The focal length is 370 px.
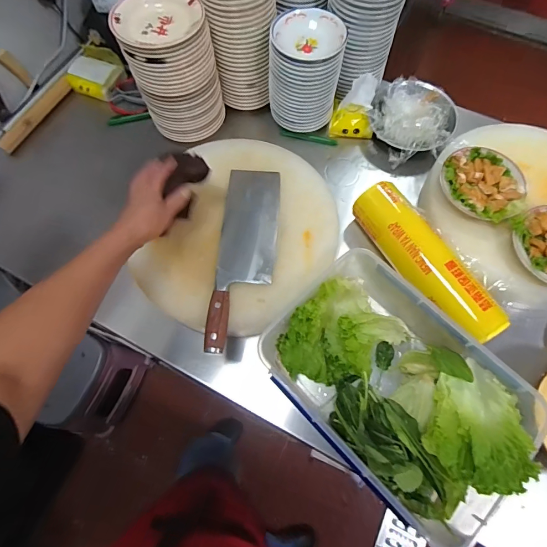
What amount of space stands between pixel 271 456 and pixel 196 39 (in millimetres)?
1126

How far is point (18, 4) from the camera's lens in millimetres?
687

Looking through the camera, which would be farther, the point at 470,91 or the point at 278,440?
the point at 470,91

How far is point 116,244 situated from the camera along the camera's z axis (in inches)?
18.00

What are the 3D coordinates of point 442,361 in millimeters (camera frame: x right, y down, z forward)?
(248, 128, 540)

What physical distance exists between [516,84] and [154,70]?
1719 mm

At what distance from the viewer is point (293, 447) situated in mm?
1194

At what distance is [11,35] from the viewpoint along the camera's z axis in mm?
704

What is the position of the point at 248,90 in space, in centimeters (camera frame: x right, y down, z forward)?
(-5.0, -37.1, 72.6)

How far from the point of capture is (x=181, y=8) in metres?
0.585

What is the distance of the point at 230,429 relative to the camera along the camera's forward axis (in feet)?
3.868

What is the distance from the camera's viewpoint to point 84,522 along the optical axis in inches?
41.92

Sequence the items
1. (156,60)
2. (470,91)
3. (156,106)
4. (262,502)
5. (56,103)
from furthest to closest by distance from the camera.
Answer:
(470,91) > (262,502) > (56,103) > (156,106) > (156,60)

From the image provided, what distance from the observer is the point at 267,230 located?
2.056 ft

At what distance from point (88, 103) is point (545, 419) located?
3.287 feet

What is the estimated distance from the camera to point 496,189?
0.608 m

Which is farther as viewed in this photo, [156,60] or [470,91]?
[470,91]

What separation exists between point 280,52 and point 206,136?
24.9 cm

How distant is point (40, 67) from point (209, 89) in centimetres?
38.8

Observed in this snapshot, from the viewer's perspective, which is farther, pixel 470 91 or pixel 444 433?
pixel 470 91

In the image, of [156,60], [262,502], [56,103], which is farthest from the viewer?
[262,502]

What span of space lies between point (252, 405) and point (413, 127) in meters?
0.904

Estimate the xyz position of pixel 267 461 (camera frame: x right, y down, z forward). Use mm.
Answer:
(-15, 576, 1179)
